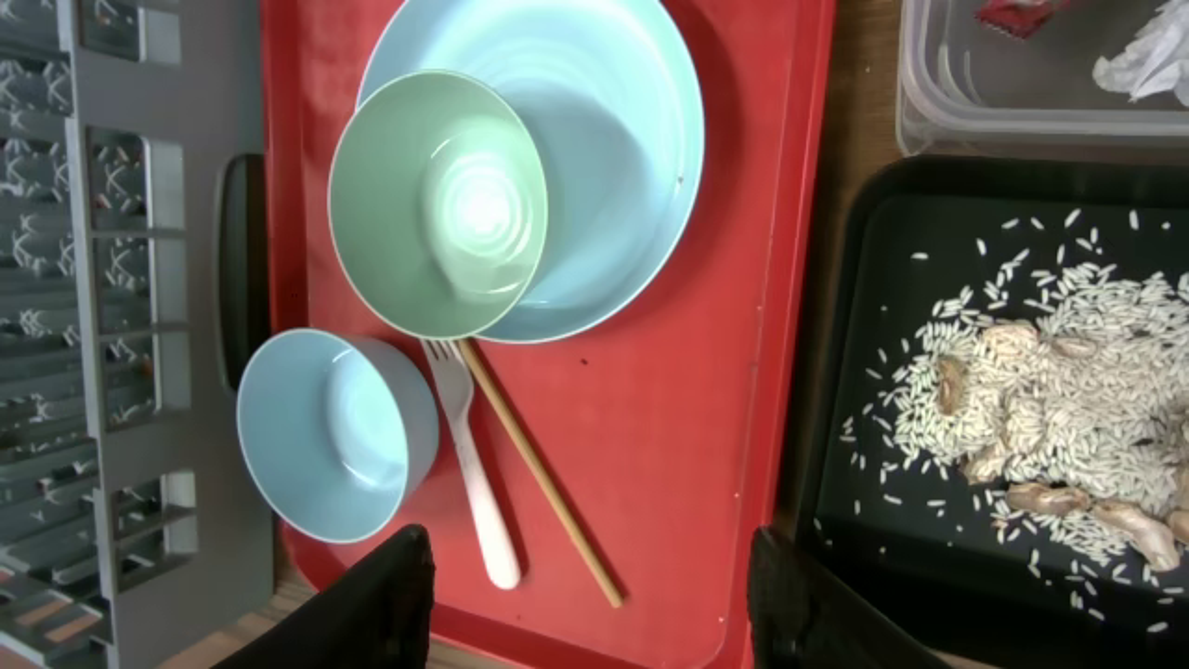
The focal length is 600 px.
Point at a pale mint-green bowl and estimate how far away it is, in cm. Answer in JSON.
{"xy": [439, 201], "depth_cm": 31.9}
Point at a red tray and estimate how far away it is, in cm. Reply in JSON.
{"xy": [651, 398], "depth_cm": 29.8}
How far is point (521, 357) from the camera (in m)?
0.321
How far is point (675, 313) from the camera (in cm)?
28.8
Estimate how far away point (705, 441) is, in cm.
29.2
